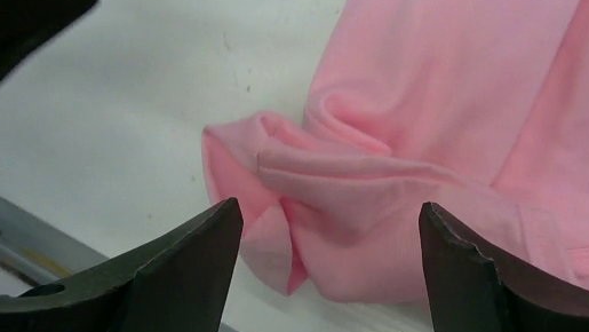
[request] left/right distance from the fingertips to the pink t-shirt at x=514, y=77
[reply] 9.5 cm right or so.
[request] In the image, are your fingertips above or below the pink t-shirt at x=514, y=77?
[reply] In the image, the fingertips are below the pink t-shirt at x=514, y=77.
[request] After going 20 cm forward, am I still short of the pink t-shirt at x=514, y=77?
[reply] Nope
